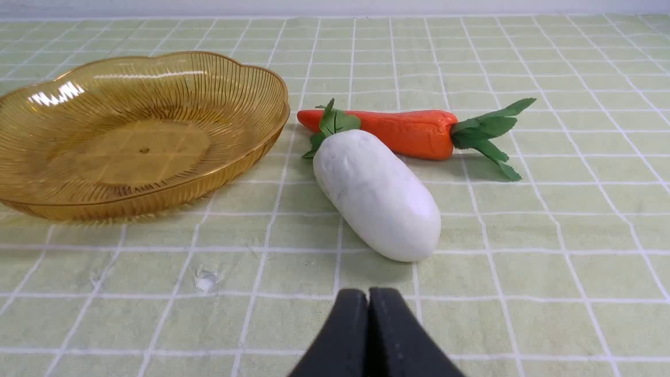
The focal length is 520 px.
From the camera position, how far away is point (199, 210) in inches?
15.10

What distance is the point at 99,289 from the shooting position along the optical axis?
32.4 centimetres

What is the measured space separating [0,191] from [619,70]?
23.12 inches

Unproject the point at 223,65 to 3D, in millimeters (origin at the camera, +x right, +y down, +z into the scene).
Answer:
(-107, -118, 506)

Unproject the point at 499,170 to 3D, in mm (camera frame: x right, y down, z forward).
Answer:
(131, -14, 411)

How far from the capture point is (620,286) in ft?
1.015

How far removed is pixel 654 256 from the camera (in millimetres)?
330

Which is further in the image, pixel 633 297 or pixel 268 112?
pixel 268 112

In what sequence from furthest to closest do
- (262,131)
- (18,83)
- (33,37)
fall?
(33,37) → (18,83) → (262,131)

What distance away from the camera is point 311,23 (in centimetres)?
72.0

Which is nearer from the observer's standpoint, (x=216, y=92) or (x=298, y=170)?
(x=298, y=170)

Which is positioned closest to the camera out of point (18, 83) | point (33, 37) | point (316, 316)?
point (316, 316)

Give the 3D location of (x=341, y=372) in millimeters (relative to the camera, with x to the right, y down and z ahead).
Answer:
(1, 28, 80)

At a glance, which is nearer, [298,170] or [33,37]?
[298,170]

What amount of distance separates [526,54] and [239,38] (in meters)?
0.354

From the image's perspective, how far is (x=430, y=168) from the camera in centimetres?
41.8

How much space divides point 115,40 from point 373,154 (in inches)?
19.17

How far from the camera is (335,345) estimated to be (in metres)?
0.089

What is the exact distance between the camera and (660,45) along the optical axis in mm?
618

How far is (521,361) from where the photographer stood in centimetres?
27.0

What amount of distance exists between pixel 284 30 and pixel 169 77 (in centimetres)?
23.6

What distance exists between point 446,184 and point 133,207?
0.737 ft

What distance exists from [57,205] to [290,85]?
0.281 metres
